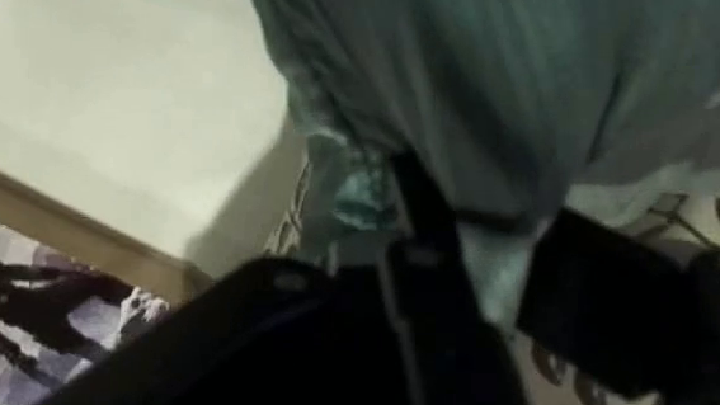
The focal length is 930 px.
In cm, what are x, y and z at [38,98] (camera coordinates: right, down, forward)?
(-14.7, -4.7, 41.1)

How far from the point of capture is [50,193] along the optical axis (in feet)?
1.45

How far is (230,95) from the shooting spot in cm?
42.7

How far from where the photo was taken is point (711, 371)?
0.10 metres

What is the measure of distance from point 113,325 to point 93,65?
132 mm

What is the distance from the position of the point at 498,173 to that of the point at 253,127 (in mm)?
300

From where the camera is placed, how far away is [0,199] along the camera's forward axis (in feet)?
1.40

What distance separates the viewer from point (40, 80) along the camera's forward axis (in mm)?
407

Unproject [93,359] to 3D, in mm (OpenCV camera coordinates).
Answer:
(-134, 79, 465)

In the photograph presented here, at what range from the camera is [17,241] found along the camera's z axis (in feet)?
1.40

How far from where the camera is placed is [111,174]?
440 mm

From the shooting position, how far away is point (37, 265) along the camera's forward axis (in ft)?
1.42

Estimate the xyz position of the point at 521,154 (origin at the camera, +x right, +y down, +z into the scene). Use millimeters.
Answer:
(25, -8, 148)

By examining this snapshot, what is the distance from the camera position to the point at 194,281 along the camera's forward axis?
47.6cm

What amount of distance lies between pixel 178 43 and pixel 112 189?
84mm

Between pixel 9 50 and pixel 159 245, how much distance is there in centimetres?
12.6
